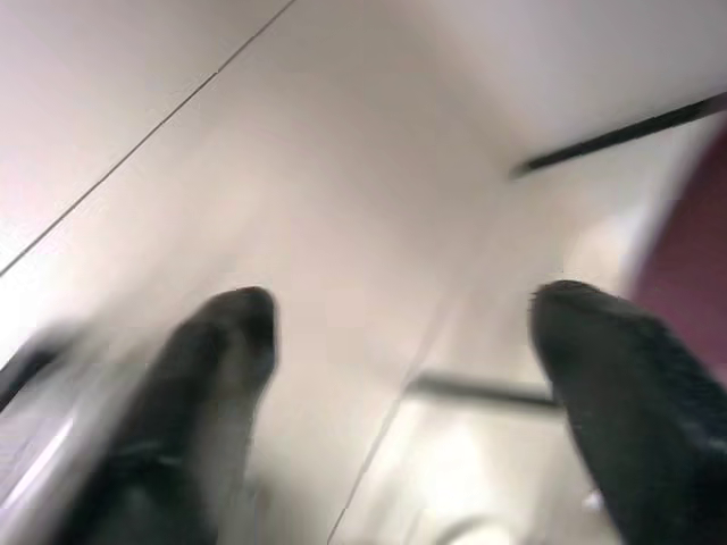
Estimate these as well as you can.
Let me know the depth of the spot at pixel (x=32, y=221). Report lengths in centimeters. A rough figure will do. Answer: roughly 57 centimeters
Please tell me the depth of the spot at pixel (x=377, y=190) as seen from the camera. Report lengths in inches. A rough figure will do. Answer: roughly 36 inches
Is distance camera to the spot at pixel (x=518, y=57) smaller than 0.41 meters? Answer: no
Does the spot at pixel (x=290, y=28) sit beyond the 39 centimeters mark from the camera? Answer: yes
